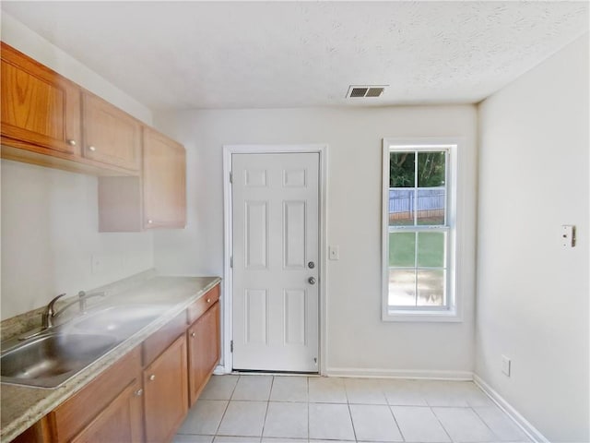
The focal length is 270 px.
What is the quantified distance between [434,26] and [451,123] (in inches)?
46.8

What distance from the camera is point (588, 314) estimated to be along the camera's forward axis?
1.41m

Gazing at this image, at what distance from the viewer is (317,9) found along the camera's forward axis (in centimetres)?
125

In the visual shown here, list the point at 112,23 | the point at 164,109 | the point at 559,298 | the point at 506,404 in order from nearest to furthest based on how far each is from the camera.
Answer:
the point at 112,23, the point at 559,298, the point at 506,404, the point at 164,109

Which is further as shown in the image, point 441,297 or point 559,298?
point 441,297

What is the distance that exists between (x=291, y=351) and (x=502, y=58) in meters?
2.63

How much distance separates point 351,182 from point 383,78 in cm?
83

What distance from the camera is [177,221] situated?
229 cm

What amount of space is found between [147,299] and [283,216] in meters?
1.21

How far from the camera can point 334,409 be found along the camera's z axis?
202cm

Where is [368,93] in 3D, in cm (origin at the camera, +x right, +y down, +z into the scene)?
(56, -98, 210)

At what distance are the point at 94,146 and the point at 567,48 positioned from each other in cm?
263

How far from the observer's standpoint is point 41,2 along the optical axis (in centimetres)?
121

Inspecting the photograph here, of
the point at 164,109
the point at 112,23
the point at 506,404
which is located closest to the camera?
the point at 112,23

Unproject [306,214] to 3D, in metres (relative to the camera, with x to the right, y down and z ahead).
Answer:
(0.10, -0.06, 2.42)

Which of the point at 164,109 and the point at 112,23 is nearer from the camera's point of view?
the point at 112,23

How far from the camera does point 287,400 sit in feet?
6.95

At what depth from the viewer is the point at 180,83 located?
1941 mm

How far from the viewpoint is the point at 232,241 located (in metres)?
2.47

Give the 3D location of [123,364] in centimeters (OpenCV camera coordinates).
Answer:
(-75, 63, 120)

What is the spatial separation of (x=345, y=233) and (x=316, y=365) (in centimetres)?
121

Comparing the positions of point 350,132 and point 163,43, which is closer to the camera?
point 163,43

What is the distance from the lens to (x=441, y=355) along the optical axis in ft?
7.89
